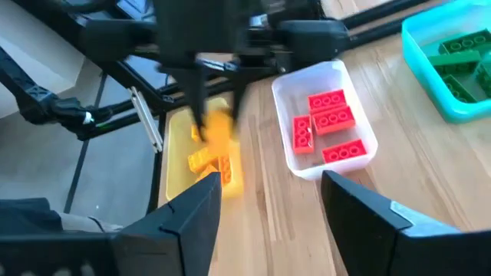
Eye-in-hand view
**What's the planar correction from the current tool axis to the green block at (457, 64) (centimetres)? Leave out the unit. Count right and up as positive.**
(31, 3)

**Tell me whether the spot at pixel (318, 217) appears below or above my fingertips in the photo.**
below

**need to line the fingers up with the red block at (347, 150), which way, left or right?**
right

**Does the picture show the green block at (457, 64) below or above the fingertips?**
above

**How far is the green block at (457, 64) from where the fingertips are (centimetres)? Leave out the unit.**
43

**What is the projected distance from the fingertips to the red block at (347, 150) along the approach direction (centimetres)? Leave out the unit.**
25

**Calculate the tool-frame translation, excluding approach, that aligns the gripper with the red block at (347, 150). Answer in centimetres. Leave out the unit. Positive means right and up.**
(14, -9)

